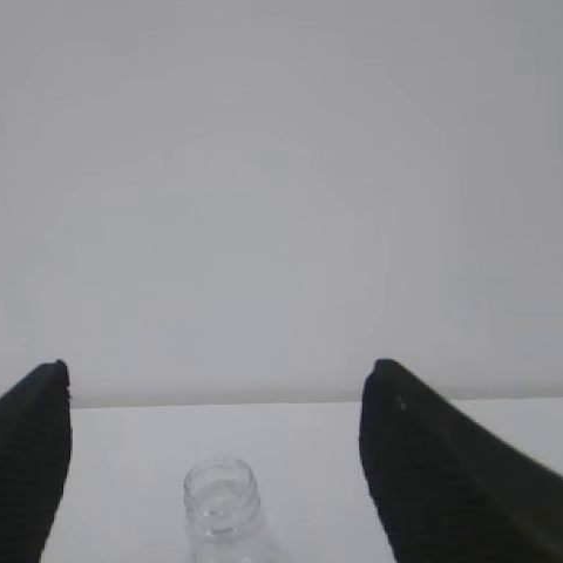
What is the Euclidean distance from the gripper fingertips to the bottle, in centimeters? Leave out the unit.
13.5
